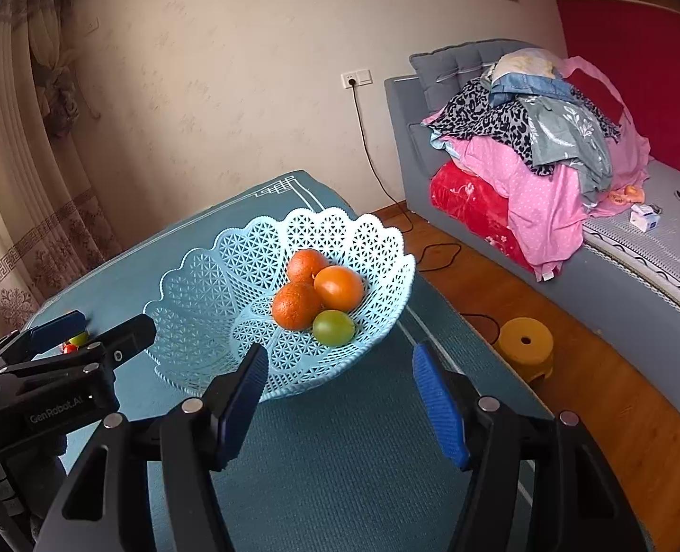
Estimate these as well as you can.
Is the surface at (454,198) further back in the scene than the green tomato at (334,328)? Answer yes or no.
yes
please estimate depth for the surface at (265,261)
Give it in m.
0.29m, roughly.
In terms of distance to the camera, which is greater: the lattice basket at (201,282) or the surface at (293,313)?
The lattice basket at (201,282) is further.
